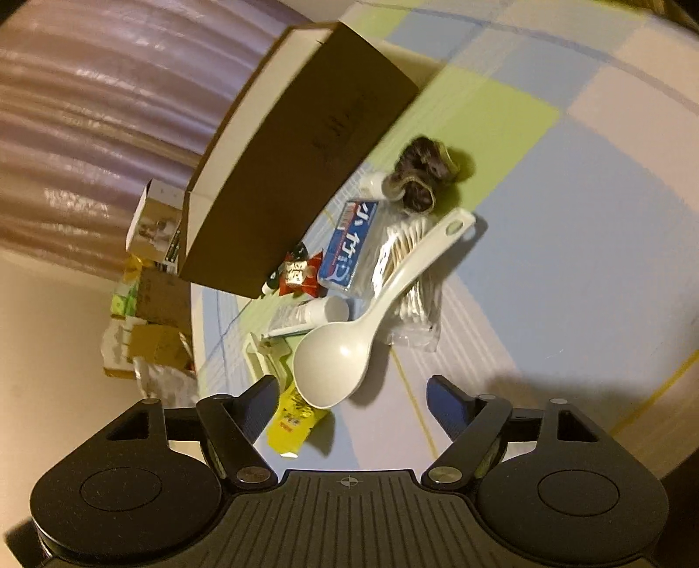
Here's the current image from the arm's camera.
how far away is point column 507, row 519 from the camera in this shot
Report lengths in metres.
0.041 metres
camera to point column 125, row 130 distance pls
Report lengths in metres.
1.112 metres
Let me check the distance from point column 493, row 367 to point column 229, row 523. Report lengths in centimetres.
17.7 centimetres
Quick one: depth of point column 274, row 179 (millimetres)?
317 millimetres
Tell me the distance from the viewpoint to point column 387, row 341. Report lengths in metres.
0.246 metres
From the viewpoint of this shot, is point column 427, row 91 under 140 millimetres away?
no
